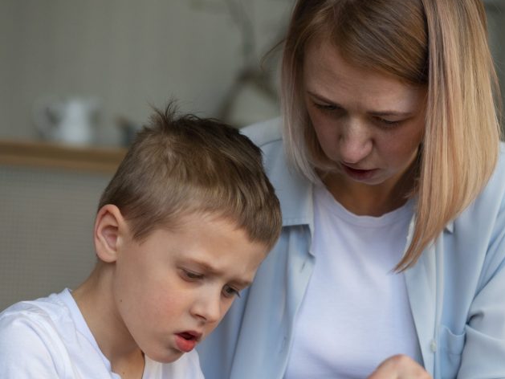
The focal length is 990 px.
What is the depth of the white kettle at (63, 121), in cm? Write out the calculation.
Opposite edges: (36, 119), (98, 119)
True span ≈ 20.5 cm
Span in the image = 98 - 36 = 62 px
Distance = focal length * true span / span in the image = 990 * 20.5 / 62 = 327.3 cm
